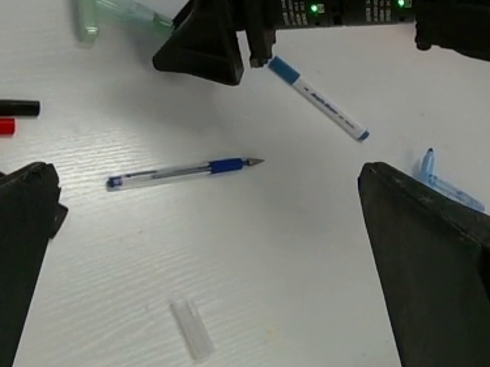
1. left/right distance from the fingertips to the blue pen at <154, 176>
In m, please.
left by 0.050
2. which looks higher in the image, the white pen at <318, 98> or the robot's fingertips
the white pen at <318, 98>
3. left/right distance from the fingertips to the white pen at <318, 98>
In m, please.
right by 0.096
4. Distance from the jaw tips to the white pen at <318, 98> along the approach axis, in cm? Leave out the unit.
24.7
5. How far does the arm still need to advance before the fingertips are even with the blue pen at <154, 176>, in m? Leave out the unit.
0.131
